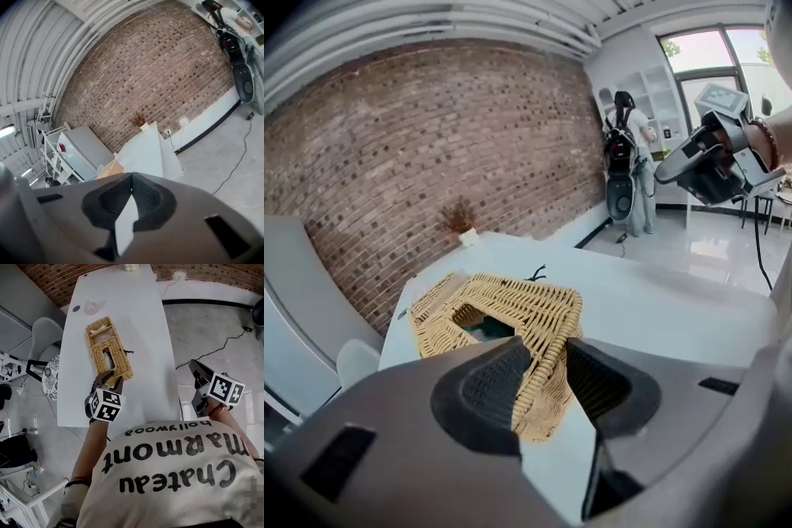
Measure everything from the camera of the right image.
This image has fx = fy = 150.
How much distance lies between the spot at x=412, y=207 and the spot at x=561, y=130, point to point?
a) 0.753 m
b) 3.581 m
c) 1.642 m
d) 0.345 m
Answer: c)
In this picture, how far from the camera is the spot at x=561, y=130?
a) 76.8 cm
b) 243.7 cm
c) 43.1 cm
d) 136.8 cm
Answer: d)
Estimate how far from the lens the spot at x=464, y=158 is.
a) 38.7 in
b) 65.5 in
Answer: a)
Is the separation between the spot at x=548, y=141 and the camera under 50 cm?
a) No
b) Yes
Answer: a)
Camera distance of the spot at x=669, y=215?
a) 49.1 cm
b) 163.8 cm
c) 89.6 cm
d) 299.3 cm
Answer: b)
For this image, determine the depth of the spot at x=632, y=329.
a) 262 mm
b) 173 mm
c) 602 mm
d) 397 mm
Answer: b)
